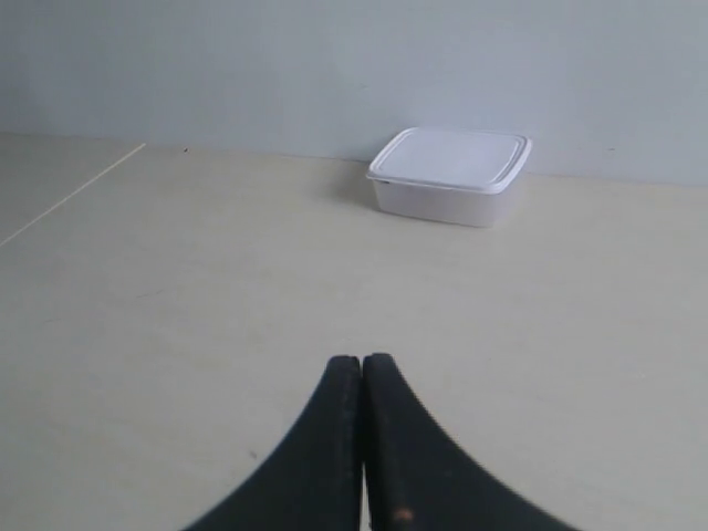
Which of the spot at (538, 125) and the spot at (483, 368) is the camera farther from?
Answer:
spot at (538, 125)
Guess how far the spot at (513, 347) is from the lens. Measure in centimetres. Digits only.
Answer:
52
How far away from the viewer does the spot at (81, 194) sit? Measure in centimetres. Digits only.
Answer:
95
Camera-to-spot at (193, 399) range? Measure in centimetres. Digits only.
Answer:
54
